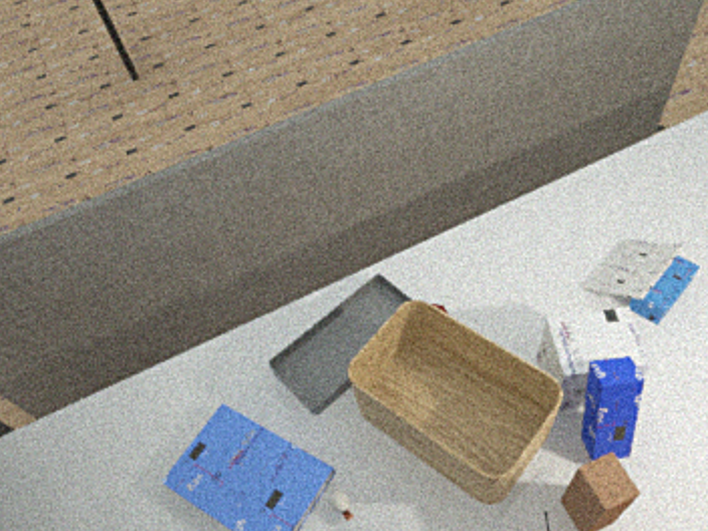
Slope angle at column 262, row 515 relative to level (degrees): 0°
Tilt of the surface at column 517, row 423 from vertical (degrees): 90°
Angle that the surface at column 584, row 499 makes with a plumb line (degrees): 0°
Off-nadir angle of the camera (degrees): 39°
